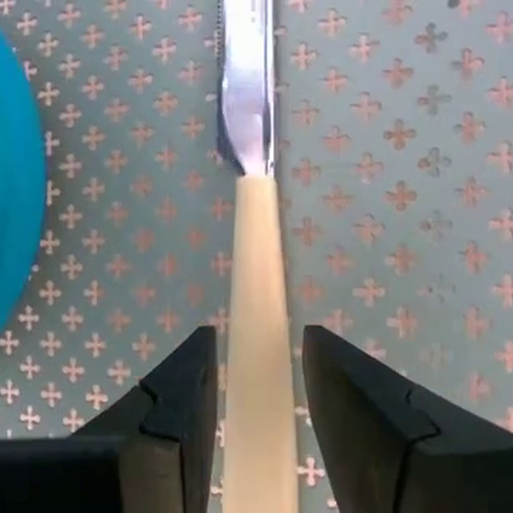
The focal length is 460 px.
### In the image, to point at the knife, up or down for the end effector?
It's down.

### How far do I need to slide sideways to line up with the knife?
From here, 0.001 m to the right.

